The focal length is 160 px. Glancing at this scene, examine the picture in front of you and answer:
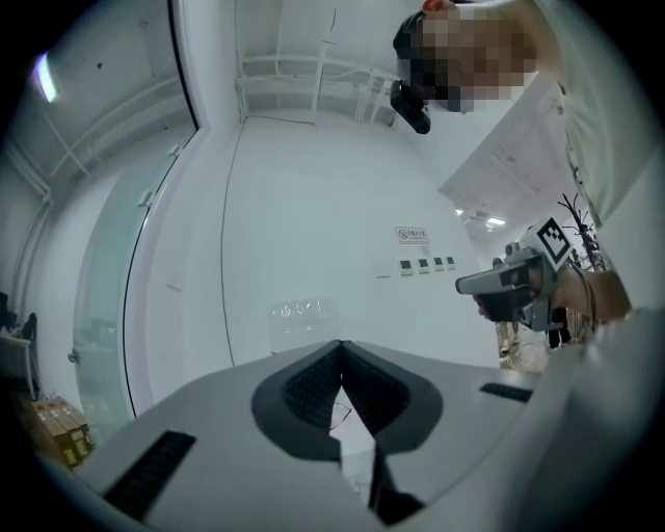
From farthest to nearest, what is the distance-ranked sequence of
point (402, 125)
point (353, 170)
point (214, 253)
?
point (402, 125) > point (353, 170) > point (214, 253)

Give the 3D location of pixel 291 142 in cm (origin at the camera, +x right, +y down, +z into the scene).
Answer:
(-35.5, -99.4, 105.7)

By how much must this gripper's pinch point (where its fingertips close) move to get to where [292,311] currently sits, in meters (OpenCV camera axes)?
(-0.132, 0.080, 0.327)

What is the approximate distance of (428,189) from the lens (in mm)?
1218

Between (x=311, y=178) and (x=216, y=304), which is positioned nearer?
(x=216, y=304)

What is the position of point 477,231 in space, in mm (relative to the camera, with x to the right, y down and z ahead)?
(4311, -1042, 3753)

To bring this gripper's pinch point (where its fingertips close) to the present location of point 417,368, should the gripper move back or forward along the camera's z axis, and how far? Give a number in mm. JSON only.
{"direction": "back", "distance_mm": 47}

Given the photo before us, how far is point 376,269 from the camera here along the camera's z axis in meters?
0.816

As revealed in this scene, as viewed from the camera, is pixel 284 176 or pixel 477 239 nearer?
pixel 284 176

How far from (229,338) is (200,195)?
78.8 centimetres

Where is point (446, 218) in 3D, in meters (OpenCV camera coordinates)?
(0.926, -0.391, 1.126)

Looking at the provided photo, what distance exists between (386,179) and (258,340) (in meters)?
1.335

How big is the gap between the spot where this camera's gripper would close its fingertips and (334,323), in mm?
393

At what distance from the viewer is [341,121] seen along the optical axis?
138.9 centimetres

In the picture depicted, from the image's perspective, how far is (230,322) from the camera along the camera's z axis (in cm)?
57.5

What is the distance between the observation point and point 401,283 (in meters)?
0.821

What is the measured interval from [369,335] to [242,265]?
0.676 meters

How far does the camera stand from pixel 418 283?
0.844 meters

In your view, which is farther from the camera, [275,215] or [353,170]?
[353,170]

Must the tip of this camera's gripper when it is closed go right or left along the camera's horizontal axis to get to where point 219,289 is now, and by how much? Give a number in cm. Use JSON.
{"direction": "left", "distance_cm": 52.6}

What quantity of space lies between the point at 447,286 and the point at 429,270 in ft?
0.559

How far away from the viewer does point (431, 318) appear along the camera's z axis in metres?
0.787

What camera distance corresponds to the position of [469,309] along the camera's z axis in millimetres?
870

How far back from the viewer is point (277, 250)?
73.2 cm

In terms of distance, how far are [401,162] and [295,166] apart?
1007mm

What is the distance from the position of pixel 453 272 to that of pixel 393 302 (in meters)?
0.562

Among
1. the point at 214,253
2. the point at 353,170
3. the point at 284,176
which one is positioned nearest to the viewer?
the point at 214,253
